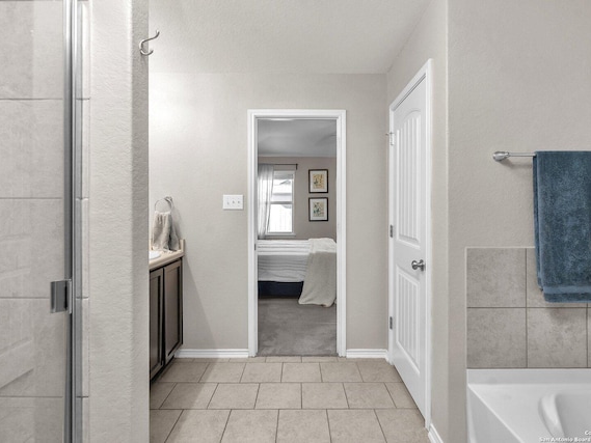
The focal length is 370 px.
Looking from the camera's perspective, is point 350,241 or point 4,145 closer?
point 4,145

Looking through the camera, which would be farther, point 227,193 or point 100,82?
point 227,193

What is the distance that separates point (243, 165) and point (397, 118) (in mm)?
1240

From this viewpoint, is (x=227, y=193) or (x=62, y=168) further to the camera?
(x=227, y=193)

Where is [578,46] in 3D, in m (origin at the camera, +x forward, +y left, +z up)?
(1.69, -1.29, 0.80)

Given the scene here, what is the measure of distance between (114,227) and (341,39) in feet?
6.42

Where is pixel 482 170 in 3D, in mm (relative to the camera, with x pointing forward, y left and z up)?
(1704, -861, 235)

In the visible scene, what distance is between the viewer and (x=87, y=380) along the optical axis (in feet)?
3.71

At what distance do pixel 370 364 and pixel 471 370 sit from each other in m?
1.28

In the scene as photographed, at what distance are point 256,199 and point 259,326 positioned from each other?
1.45 m

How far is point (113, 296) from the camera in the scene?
1137 millimetres

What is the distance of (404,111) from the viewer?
8.12 feet

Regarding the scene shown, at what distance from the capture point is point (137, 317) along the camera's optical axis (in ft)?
3.90

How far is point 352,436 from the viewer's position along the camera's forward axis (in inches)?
77.5

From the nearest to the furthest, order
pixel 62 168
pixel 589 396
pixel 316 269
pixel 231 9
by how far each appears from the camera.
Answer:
1. pixel 62 168
2. pixel 589 396
3. pixel 231 9
4. pixel 316 269

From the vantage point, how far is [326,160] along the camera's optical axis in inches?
294

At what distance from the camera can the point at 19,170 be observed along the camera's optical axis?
2.93 ft

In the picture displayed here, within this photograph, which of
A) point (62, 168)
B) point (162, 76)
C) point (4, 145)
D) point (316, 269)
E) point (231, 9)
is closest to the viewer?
point (4, 145)

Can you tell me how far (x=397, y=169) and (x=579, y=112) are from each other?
3.67 feet

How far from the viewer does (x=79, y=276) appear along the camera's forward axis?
3.67ft

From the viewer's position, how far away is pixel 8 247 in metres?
0.87

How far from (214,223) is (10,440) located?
7.23ft

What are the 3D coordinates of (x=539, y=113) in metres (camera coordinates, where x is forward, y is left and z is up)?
(1.70, -1.12, 0.50)
